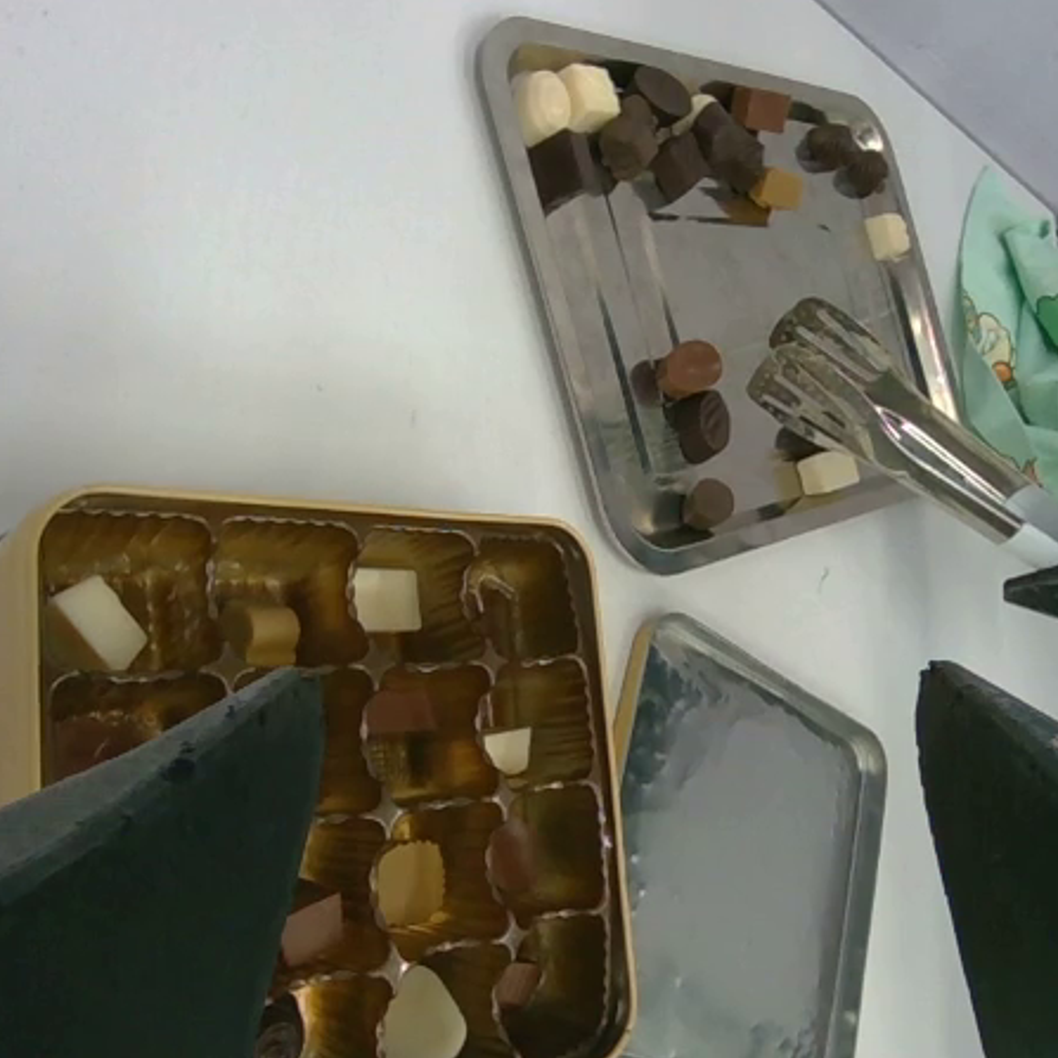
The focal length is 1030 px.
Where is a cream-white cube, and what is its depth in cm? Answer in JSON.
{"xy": [86, 609], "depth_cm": 26.6}
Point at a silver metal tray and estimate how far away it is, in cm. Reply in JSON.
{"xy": [756, 770], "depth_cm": 48.3}
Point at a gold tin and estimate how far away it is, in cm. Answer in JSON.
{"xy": [190, 550], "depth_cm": 28.4}
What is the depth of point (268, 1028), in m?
0.283
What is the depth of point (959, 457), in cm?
45.4
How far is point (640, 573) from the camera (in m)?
0.456
